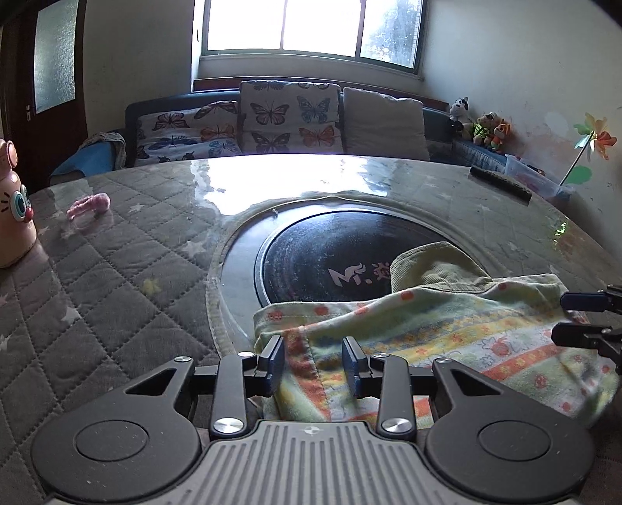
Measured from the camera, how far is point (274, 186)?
1.261 feet

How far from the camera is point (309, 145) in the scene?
159.3 cm

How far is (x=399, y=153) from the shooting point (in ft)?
5.660

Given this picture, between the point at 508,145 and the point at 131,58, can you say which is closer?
the point at 131,58

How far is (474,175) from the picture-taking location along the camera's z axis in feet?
1.890

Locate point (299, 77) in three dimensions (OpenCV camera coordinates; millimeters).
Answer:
(-115, -1601, 1977)

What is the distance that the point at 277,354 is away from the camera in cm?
12.5

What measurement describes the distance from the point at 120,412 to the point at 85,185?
1.694 ft

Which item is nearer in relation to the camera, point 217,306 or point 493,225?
point 217,306

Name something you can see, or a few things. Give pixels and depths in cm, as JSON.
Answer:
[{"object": "small pale-green garment", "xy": [447, 326], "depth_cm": 18.3}, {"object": "round black hob", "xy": [330, 252], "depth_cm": 27.9}, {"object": "sofa", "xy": [291, 119], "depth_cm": 152.0}]

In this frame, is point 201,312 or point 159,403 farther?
point 201,312

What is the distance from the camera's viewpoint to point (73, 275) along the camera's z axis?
8.26 inches

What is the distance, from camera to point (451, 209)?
0.393 meters

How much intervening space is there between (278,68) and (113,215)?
2357 millimetres

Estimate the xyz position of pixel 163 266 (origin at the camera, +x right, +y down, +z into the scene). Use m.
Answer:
(-0.134, -0.005, 0.234)

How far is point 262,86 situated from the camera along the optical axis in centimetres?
141.9

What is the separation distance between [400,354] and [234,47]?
273.3cm

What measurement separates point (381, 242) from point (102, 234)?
0.317 metres
